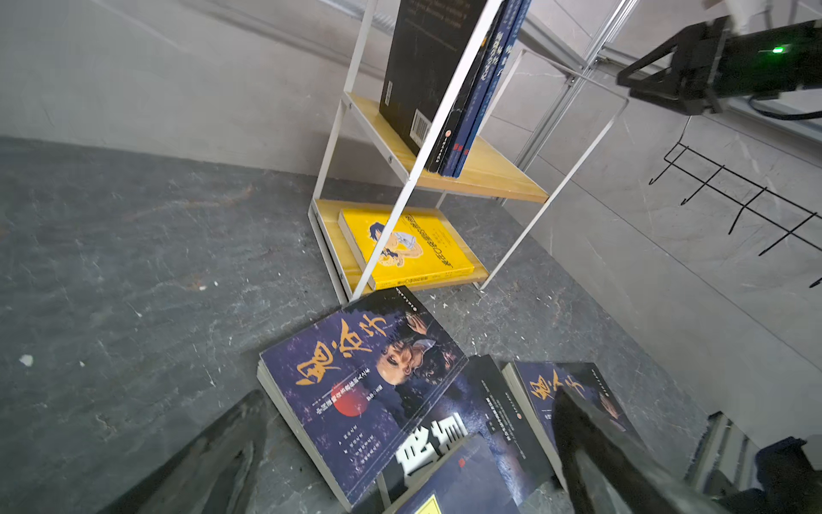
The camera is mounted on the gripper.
Prompt: Suppose the yellow book located at (424, 258) and the dark book located at (355, 379) were shifted, keeping their distances from the camera, so it looked straight through both. Which would be at the back, the dark book located at (355, 379) or the yellow book located at (424, 258)?
Options: the yellow book | the dark book
Response: the yellow book

Prompt: If someone denied that the yellow book located at (424, 258) is farther from the camera than the navy book located at (463, 484), would they be right or wrong?
Options: right | wrong
Response: wrong

